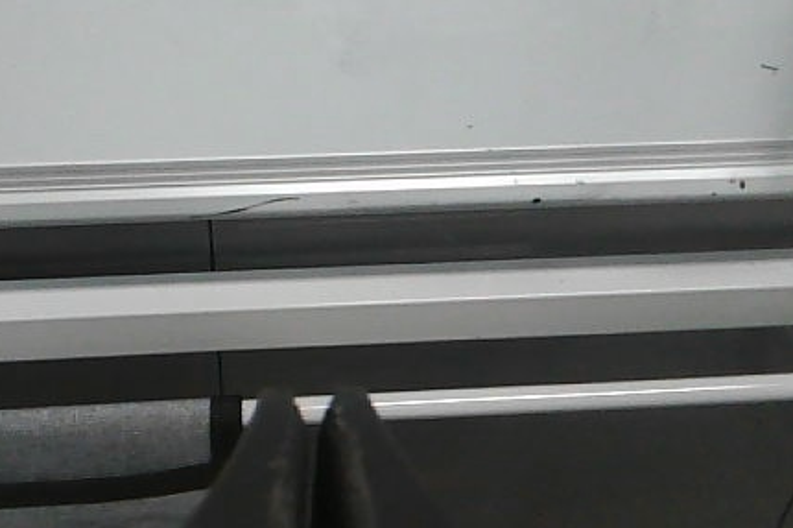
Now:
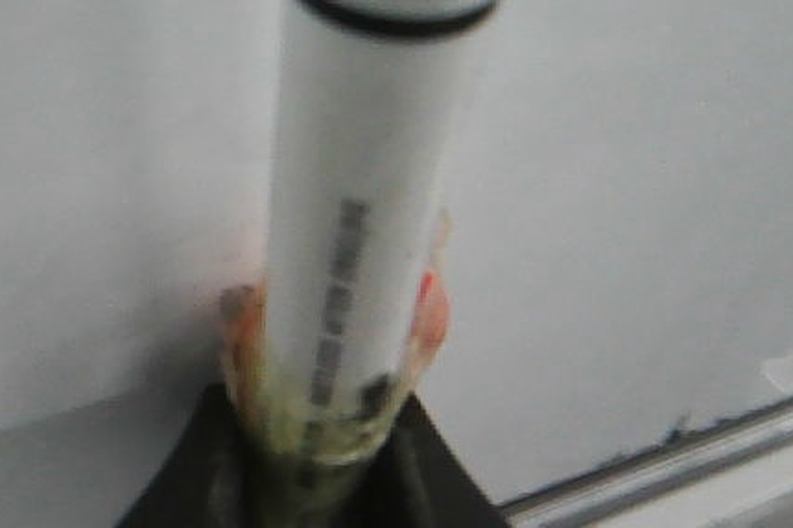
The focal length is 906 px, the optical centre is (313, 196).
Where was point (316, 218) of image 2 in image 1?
out of view
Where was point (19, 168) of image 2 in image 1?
out of view
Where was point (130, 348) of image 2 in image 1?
out of view
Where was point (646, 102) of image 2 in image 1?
out of view
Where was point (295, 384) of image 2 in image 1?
out of view
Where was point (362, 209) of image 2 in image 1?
out of view
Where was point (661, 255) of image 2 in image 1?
out of view
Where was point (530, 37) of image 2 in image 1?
out of view
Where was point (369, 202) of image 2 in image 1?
out of view
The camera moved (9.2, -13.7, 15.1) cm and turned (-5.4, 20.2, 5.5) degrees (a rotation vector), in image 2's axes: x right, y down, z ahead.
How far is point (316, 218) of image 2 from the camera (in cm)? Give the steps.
In image 1: out of view, so can't triangulate
Depth by eye ~ 7.6 cm
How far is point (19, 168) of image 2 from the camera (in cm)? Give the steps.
In image 1: out of view, so can't triangulate
Depth by eye ~ 9.4 cm
